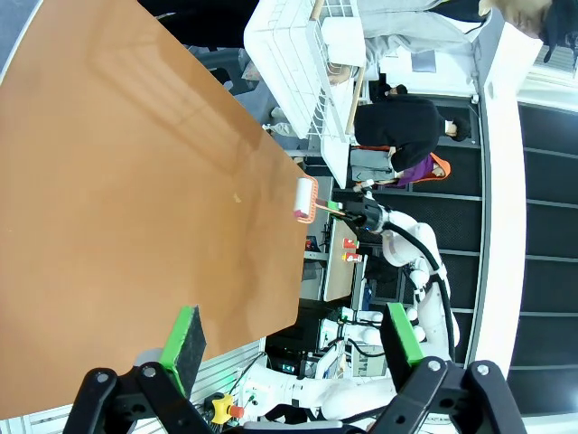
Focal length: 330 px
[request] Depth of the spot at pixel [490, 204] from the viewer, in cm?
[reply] Roughly 375.8 cm.
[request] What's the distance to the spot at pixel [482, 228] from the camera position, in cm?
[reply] Roughly 391.5 cm.
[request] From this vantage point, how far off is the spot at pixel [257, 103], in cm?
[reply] Roughly 232.3 cm.
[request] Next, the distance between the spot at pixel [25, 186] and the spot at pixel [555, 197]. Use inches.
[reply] Roughly 195.7 in.
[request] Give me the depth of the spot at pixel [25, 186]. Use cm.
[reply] Roughly 27.0 cm.
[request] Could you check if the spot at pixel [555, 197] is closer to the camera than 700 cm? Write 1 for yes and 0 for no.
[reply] 1
